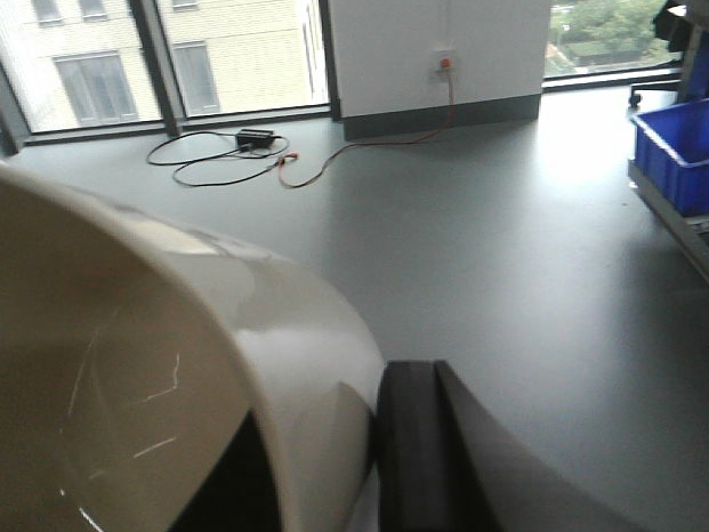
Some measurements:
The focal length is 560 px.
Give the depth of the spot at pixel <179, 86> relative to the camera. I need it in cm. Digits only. 279.7
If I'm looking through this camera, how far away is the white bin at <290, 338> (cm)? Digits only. 9.4
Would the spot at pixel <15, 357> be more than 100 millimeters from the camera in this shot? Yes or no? yes
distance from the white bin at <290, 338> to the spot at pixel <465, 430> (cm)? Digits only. 3.2
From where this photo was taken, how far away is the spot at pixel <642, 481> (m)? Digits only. 1.180
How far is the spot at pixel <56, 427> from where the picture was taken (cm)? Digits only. 16.9
